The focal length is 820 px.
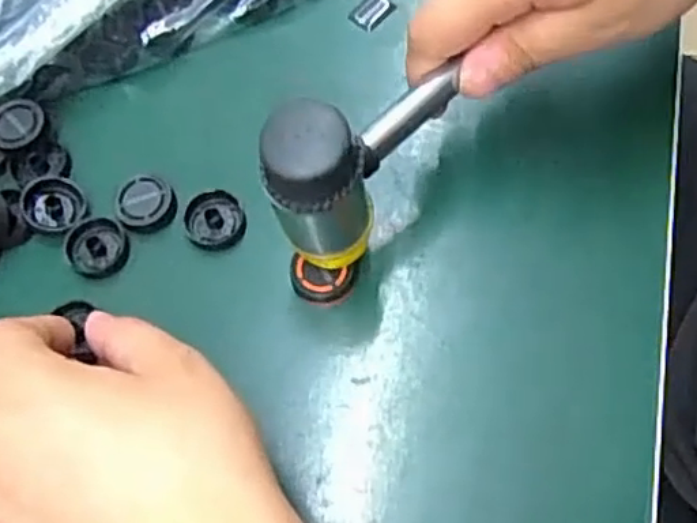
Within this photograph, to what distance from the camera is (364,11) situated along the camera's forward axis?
1.273ft

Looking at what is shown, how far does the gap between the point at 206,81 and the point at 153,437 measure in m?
0.20

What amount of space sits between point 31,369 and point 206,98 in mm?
178

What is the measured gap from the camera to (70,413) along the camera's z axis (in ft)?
0.76

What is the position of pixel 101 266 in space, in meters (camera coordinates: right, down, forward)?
(-0.104, 0.002, 0.346)

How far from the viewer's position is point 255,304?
34.1 centimetres

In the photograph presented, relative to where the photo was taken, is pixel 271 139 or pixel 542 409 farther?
pixel 542 409

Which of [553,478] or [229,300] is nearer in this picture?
[553,478]

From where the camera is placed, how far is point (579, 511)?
29.5 centimetres

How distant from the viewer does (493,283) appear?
0.33 m

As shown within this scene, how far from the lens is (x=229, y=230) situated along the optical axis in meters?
0.35

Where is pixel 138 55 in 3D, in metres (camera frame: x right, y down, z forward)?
(-0.095, -0.094, 0.374)

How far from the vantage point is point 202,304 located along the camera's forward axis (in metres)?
0.34

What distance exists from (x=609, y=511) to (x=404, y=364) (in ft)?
0.30

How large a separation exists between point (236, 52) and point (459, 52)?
13.4 cm

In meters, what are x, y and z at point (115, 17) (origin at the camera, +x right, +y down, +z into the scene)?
(-0.102, -0.107, 0.362)

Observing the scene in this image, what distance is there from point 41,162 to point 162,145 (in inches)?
2.09

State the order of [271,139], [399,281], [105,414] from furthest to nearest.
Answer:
[399,281] > [271,139] > [105,414]

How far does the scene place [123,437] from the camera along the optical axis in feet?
0.75

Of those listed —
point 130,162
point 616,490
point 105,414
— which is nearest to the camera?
point 105,414

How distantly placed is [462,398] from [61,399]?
149 mm

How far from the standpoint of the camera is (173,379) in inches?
9.82

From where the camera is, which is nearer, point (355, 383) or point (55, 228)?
point (355, 383)
